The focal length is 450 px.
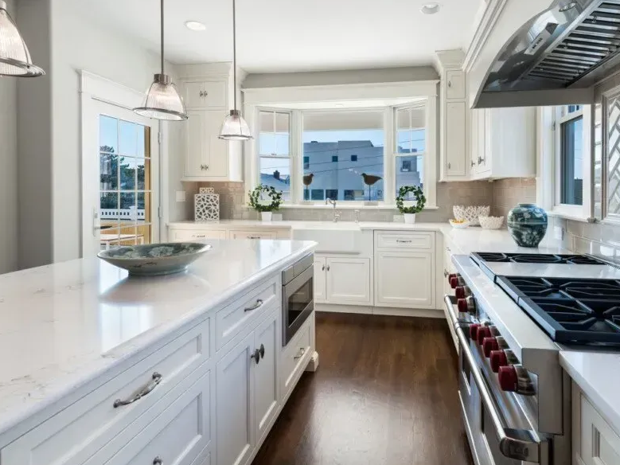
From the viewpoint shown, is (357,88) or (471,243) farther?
(357,88)

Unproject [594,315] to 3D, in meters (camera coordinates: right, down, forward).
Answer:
(0.68, 0.20, 1.09)

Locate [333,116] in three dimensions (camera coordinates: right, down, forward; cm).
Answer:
(26, -134, 518)

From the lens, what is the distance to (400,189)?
4.66 metres

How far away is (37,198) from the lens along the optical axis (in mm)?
3129

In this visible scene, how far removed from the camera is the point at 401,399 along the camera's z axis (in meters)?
2.61

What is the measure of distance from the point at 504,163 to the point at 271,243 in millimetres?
1722

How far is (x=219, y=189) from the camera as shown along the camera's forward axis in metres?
5.16

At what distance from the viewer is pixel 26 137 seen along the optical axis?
3107 mm

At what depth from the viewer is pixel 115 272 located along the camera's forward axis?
1.75 metres

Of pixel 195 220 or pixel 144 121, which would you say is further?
pixel 195 220

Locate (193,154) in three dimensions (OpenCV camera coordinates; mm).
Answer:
(-1260, -835, 4787)

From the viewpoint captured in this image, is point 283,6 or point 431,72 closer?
point 283,6

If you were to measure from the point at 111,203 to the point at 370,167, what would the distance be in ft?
9.12

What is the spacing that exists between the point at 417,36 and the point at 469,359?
10.3ft

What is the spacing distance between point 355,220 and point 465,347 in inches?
133

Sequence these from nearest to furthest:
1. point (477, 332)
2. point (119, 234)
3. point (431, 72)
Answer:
point (477, 332) → point (119, 234) → point (431, 72)

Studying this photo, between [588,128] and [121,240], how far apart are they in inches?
138

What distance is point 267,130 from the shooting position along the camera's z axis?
5185mm

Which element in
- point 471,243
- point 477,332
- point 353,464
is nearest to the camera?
point 477,332

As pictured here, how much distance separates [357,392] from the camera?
269 centimetres

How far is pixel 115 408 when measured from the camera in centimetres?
94

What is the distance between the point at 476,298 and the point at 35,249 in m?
2.98
